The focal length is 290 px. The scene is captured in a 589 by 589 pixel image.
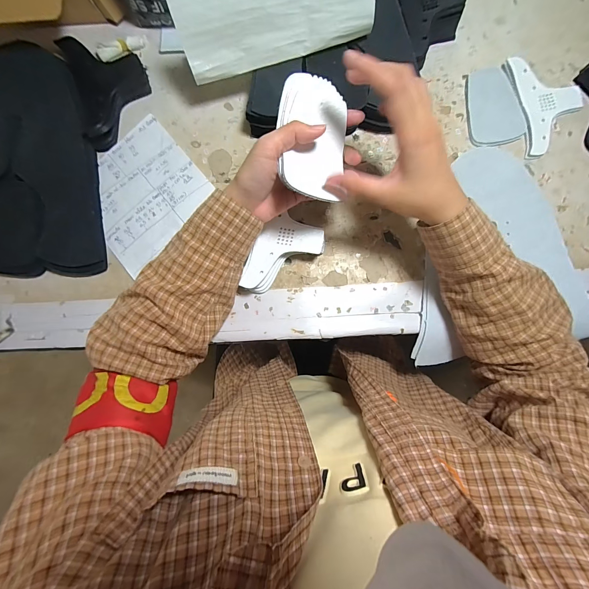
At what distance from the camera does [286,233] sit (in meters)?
0.337

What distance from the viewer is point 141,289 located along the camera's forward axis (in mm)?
285

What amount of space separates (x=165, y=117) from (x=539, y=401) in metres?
0.518

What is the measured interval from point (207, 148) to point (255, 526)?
39.1 centimetres

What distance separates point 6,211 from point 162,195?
17.4 cm

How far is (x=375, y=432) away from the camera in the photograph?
0.762ft

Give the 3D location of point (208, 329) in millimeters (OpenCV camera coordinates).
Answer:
(-92, 38, 313)

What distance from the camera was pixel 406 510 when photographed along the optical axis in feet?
0.558

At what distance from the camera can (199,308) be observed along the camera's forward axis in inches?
11.98

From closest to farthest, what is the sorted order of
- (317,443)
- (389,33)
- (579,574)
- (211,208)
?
(579,574) < (317,443) < (211,208) < (389,33)

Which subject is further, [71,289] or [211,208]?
[71,289]

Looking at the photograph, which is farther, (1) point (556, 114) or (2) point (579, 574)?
(1) point (556, 114)

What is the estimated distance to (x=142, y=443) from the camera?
242 millimetres

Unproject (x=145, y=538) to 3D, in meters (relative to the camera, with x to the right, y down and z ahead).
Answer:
(-0.089, 0.145, 0.172)

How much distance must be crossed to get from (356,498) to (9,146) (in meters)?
0.527

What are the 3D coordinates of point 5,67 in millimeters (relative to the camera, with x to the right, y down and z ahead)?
(-356, -280, 370)

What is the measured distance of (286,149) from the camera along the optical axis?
25.6 cm

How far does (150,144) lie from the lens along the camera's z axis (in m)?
0.373

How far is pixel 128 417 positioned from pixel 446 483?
0.261 metres

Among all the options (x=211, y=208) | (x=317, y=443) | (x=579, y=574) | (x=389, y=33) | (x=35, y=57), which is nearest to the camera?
(x=579, y=574)

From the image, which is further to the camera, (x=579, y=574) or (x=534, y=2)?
(x=534, y=2)

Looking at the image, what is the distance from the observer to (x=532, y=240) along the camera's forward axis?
34.0 cm

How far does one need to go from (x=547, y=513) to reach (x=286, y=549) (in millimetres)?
156
